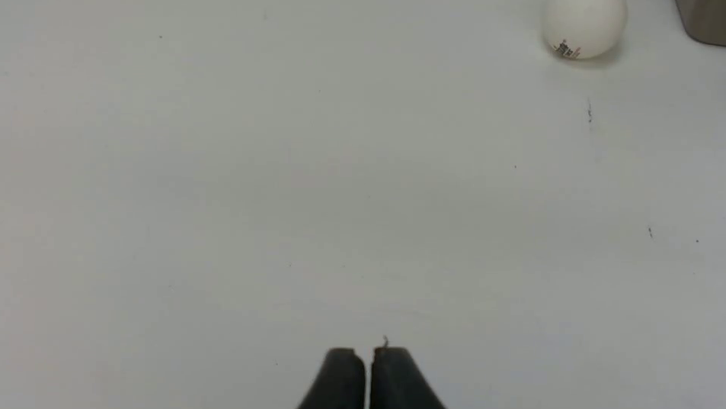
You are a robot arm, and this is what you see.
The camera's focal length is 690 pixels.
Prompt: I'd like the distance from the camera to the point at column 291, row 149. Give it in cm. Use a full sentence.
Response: In this image, the depth of the point at column 291, row 149 is roughly 29.5 cm.

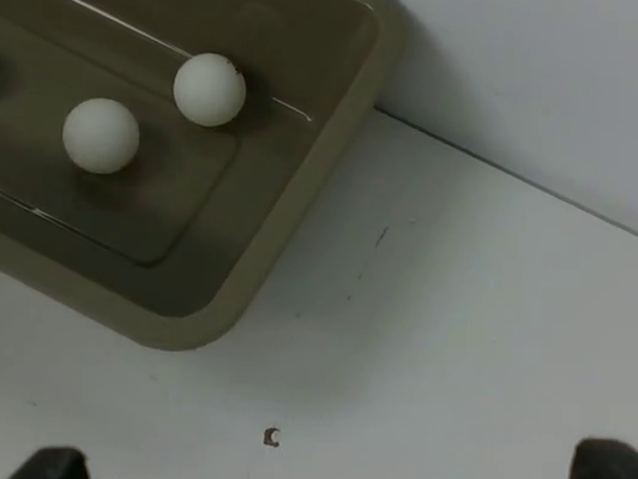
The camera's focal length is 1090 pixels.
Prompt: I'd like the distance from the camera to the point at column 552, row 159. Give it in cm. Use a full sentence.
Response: In this image, the depth of the point at column 552, row 159 is roughly 61.4 cm.

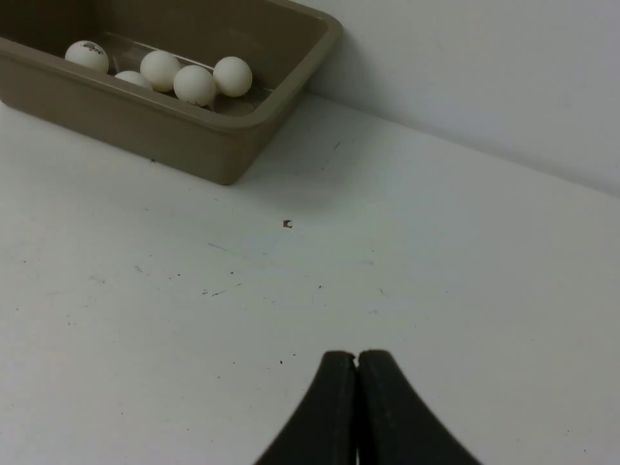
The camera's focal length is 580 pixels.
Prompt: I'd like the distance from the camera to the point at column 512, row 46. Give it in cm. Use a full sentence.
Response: In this image, the depth of the point at column 512, row 46 is roughly 55.4 cm.

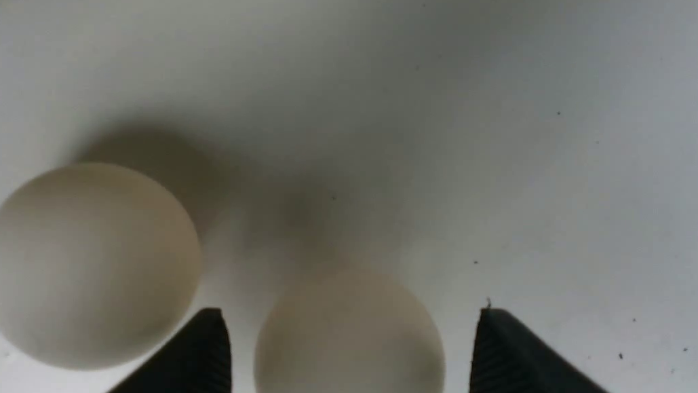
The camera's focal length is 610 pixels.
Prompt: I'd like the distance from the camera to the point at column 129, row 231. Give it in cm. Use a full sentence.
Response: In this image, the depth of the point at column 129, row 231 is roughly 10.7 cm.

